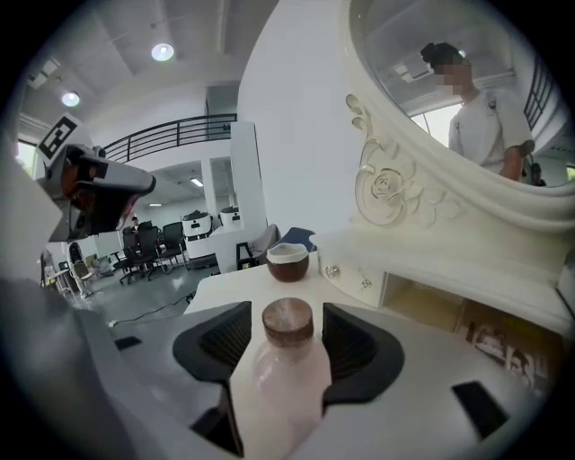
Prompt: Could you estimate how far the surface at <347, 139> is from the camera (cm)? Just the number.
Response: 29

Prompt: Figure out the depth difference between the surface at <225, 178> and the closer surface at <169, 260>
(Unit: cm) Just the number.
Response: 119

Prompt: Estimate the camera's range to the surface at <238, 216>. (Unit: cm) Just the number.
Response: 251

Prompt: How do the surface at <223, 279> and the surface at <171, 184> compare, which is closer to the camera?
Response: surface at <223, 279>

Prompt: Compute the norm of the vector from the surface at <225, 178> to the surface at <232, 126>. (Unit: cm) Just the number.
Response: 298

